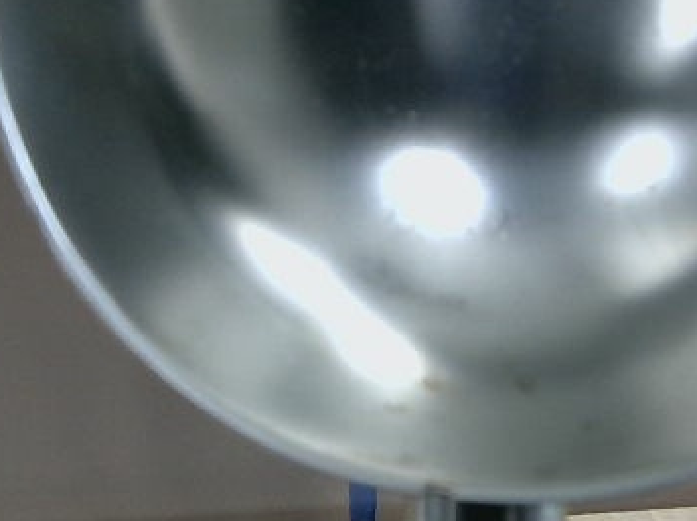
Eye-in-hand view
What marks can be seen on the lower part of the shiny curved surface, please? Small brownish spots
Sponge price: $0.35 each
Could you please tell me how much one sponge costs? $0.35
Depth estimate for the spot at <463, 125>, please. 14.6 cm
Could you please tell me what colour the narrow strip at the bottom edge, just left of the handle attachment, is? The narrow strip is blue.
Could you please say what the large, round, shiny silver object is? A metal pan or bowl
